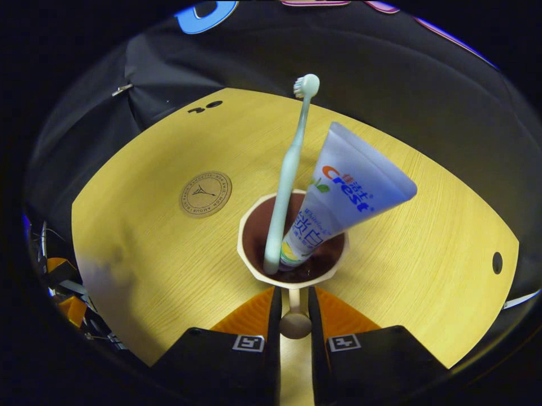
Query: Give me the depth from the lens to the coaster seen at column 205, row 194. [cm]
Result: 27.4cm
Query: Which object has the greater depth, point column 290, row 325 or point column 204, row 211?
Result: point column 204, row 211
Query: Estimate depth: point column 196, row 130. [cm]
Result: 40.0cm
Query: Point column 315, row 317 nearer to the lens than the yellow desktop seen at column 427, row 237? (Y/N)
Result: Y
